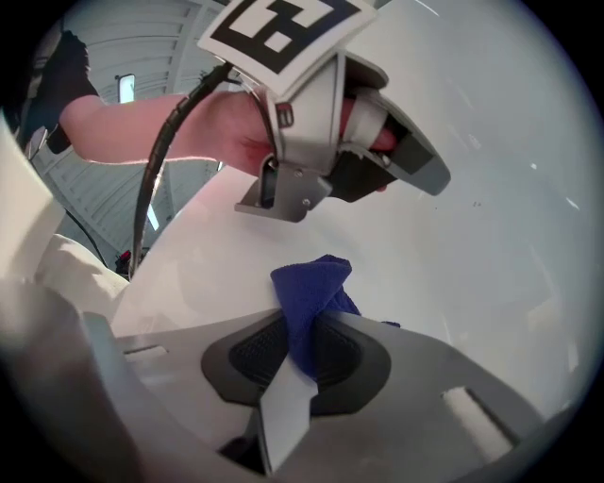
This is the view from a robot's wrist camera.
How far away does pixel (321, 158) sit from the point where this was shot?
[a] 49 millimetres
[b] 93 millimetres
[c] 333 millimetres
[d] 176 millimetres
b

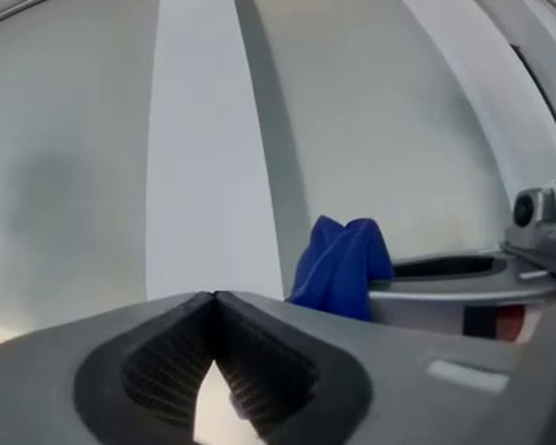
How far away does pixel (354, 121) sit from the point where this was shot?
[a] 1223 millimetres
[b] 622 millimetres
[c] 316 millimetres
b

